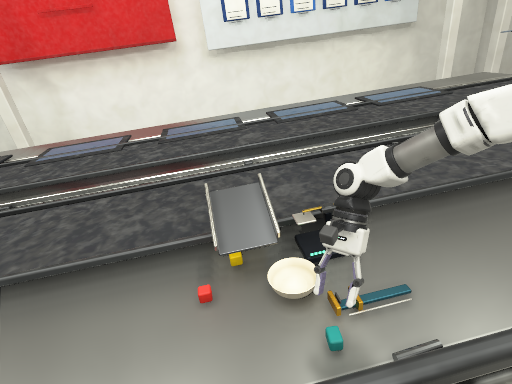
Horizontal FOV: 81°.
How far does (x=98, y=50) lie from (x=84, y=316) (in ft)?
18.511

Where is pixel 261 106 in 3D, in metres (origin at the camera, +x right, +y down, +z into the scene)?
(0.117, -1.823, 6.398)

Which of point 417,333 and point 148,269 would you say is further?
point 148,269

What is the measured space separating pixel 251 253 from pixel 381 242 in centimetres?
40.8

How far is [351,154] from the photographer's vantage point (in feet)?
4.821

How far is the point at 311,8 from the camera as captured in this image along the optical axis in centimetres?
549.3

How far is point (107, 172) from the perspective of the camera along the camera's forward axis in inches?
65.03

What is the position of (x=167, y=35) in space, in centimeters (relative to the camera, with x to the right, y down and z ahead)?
(-155.8, -275.5, 528.2)

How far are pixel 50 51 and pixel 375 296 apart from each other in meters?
6.303

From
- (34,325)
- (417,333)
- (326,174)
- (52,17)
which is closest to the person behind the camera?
(417,333)

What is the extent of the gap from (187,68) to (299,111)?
423.8 centimetres

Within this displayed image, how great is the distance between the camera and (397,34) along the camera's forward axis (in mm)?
6287

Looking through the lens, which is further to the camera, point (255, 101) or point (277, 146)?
point (255, 101)

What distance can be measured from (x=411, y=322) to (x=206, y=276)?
545 millimetres

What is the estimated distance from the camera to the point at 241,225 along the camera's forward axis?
87.8 centimetres

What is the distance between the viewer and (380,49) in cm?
635.5

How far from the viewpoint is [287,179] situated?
1306 mm

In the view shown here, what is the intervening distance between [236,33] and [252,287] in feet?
18.463

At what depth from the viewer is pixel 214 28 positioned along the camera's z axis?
537.6cm

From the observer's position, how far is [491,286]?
73.8 centimetres

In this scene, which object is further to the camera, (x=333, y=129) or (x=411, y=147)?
(x=333, y=129)

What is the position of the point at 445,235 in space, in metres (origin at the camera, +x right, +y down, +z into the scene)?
(0.585, 0.134, 0.927)

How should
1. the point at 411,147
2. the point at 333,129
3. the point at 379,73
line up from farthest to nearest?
the point at 379,73, the point at 333,129, the point at 411,147
